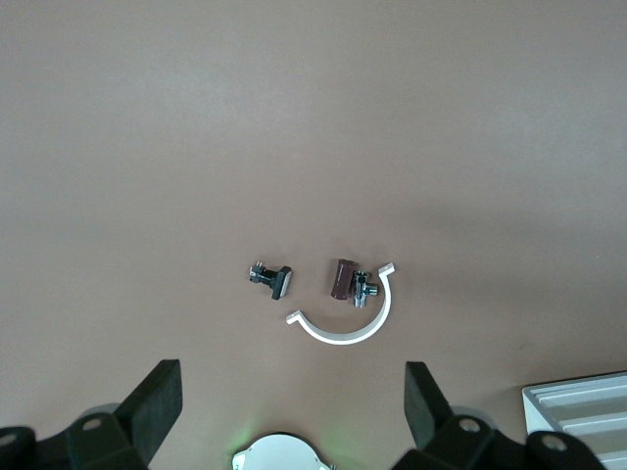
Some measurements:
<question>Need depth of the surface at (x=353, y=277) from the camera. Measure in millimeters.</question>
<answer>620mm</answer>
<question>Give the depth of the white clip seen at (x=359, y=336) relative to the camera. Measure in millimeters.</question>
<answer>637mm</answer>
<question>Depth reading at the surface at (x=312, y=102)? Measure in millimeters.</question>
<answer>570mm</answer>
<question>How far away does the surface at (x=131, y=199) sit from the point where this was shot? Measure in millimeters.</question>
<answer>622mm</answer>
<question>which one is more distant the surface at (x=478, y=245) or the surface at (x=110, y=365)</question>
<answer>The surface at (x=110, y=365)</answer>
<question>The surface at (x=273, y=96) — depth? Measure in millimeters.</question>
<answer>571mm</answer>
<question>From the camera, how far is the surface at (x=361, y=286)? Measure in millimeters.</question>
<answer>615mm</answer>
